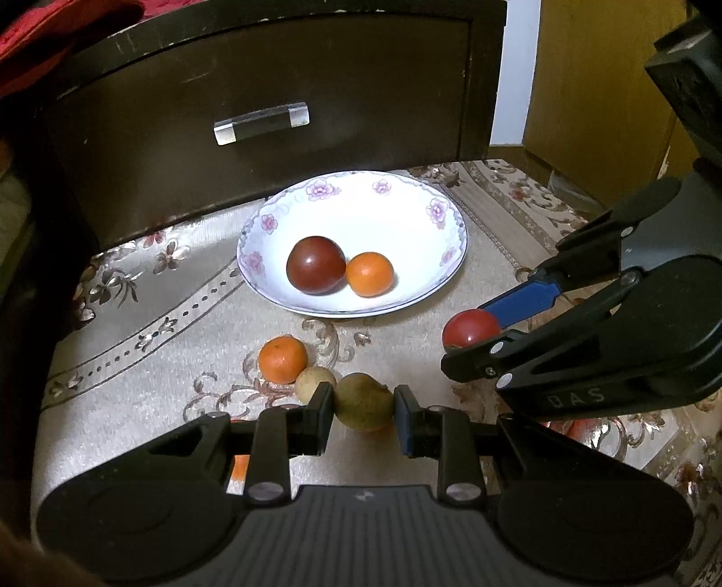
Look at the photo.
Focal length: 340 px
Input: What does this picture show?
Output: A black gripper holds a round greenish-brown item over a patterned tablecloth, while another gripper at the right holds a round red one near a floral white bowl containing two round items.
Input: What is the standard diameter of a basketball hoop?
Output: A standard basketball hoop is 18 inches (about 46 cm) in diameter.
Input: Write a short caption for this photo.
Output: Two grippers pick up round, fruit-like items beside a floral bowl.
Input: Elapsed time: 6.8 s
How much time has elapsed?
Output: 6.8 seconds have elapsed.
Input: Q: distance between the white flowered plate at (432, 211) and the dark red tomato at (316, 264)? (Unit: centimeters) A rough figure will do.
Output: Around 12 centimeters
